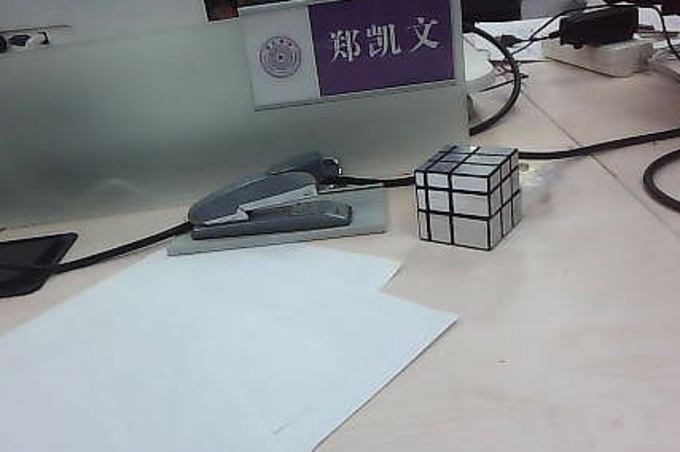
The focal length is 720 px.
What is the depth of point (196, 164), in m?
0.690
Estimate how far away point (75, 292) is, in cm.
56.5
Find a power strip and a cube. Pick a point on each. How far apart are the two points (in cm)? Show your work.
Power strip: at (620, 59), depth ≈ 86.2 cm
Cube: at (468, 183), depth ≈ 51.0 cm
Gap in the image plane ≈ 30.8 cm
Depth gap = 86.2 - 51.0 = 35.2 cm
Distance = √(gap in the image plane² + depth gap²) = √(30.8² + 35.2²) = 46.8 cm
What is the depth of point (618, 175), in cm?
60.1
